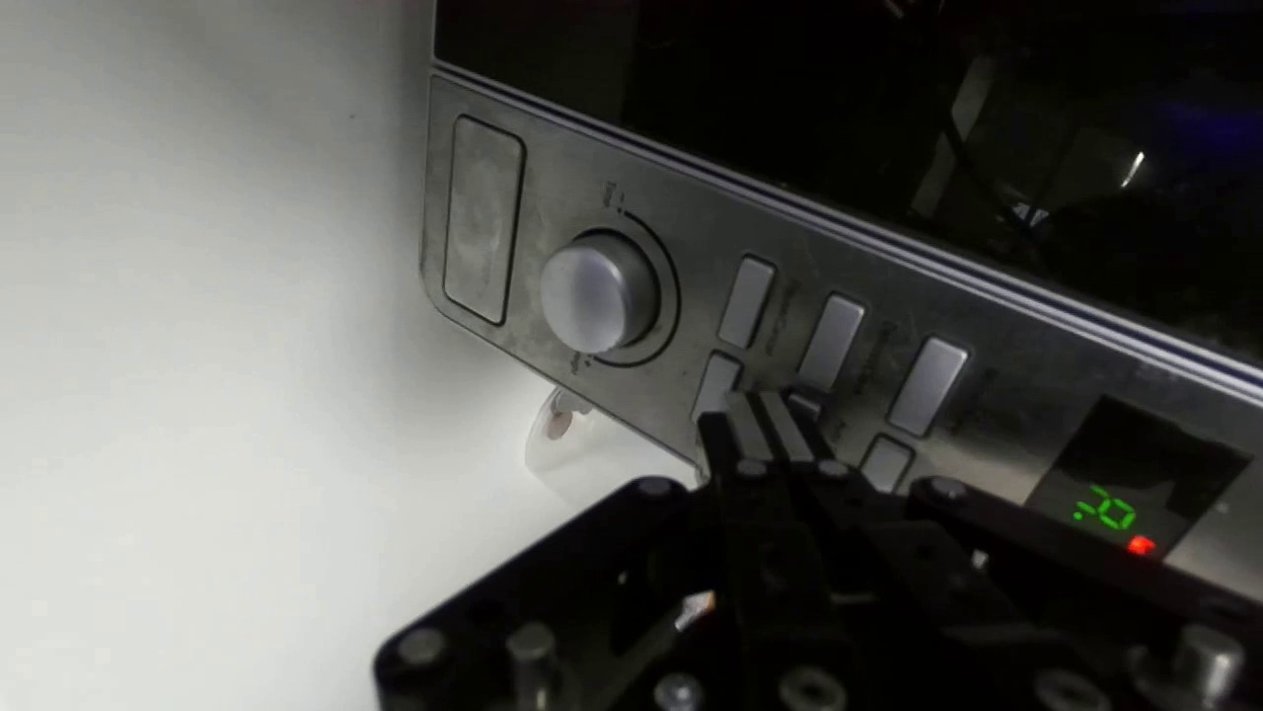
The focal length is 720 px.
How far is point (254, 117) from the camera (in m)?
0.17
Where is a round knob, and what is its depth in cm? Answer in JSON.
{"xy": [598, 284], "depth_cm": 17.2}
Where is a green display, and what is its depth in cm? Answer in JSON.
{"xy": [1107, 507], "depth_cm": 13.3}
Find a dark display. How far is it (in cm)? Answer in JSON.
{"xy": [1138, 477], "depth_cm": 12.9}
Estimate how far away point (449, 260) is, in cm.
21.5
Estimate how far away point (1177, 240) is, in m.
0.12
